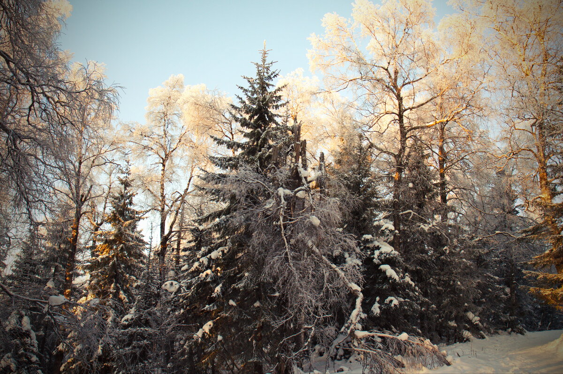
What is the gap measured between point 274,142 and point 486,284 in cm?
1613

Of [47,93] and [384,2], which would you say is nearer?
[47,93]

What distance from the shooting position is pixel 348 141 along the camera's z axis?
11594mm

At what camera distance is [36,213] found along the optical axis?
437 centimetres

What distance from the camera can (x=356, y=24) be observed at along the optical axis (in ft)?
34.8

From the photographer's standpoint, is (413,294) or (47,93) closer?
(47,93)

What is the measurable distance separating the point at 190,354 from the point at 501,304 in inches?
708

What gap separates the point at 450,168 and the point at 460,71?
11.9ft

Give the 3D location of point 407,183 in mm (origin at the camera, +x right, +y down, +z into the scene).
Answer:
(4861, -153, 10555)

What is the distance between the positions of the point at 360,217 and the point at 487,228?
291 inches

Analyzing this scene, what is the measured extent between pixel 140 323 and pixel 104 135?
8211 millimetres

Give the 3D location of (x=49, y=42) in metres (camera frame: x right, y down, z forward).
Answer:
(-4.04, -2.52, 4.79)

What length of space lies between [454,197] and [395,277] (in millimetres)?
4684

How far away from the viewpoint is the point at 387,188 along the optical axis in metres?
10.5

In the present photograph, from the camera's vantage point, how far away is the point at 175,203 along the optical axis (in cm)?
1385

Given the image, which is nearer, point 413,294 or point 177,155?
point 413,294

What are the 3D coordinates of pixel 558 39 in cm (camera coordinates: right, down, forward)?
(954, -508, 945)

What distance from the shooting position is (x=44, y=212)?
4.36 metres

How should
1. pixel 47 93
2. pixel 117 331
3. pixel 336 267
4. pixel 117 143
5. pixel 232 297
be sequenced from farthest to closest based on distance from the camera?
pixel 117 143 → pixel 232 297 → pixel 336 267 → pixel 117 331 → pixel 47 93

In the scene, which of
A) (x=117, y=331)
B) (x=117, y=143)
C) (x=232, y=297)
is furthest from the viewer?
(x=117, y=143)

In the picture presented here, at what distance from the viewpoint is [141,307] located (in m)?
9.84

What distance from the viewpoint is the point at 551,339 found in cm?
1164

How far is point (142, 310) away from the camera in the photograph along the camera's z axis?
9438 mm
